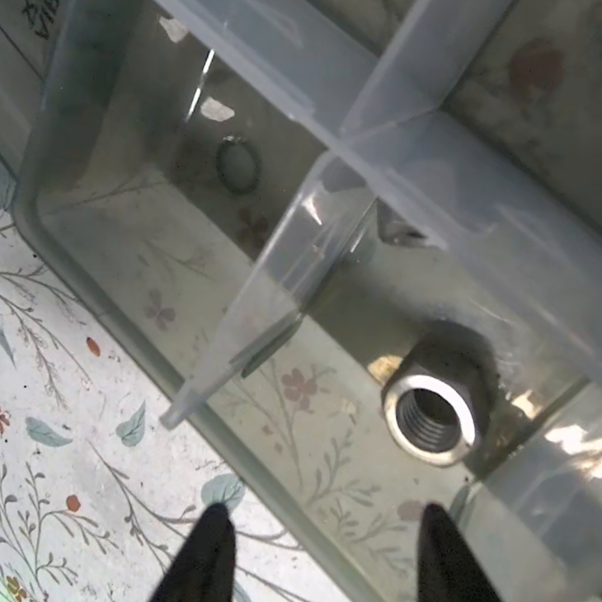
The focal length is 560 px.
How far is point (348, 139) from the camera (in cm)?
8.2
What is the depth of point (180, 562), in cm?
7.7
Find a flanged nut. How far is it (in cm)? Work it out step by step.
Location: (433, 397)
Edges: (404, 450), (471, 361)
Span in the image = sqrt((471 - 404)**2 + (450 - 361)**2) = 111 px
True span ~ 2.7 cm
Distance = focal length * true span / span in the image = 560 * 2.7 / 111 = 13.6 cm
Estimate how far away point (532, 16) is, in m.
0.12
